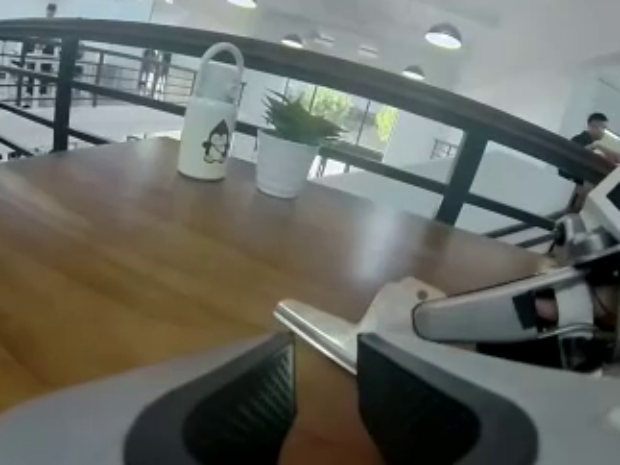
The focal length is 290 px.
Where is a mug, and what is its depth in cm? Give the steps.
Pixel: (212, 112)
Edges: (186, 106), (237, 116)
Size in pixels = √((237 − 186)² + (116 − 106)²) = 52 px
True size ≈ 7.9 cm
Distance = focal length × true size ÷ size in pixels = 290 × 7.9 ÷ 52 = 44.1 cm
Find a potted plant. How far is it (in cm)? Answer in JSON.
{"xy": [292, 141], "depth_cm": 43.1}
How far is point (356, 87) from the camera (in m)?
0.67
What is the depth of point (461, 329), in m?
0.15
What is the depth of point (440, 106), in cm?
64.6
